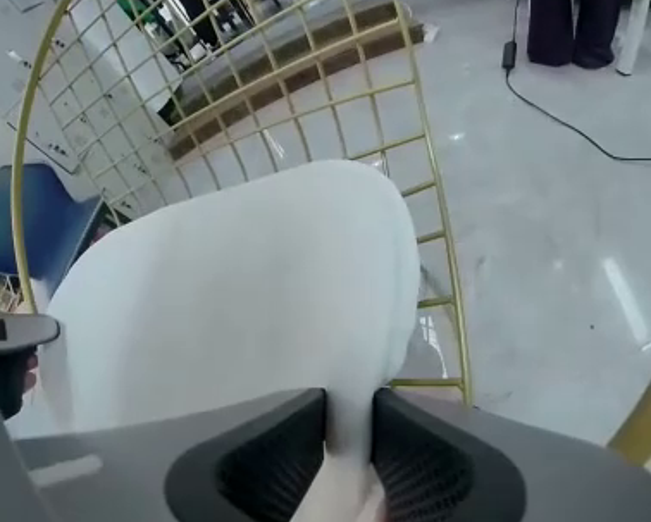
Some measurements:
Prompt: how far is it the surface at <584, 195> to the surface at <341, 76>
I need it in centimeters.
Response: 128

Prompt: The surface at <546, 319> is how far from the camera, in centimeters?
Response: 44

Prompt: distance camera the surface at <341, 76>
I need it in centimeters.
Response: 125

Prompt: Which object, the surface at <584, 195> or the surface at <555, 424>, has more distance to the camera?
Response: surface at <584, 195>

Prompt: distance camera the surface at <467, 35>
I need it in centimeters.
Response: 103

Prompt: Camera-to-surface at <448, 119> range, in centimeters?
Response: 81

Prompt: Distance, the surface at <555, 424> to the surface at <467, 35>, in centimeters?
Response: 174

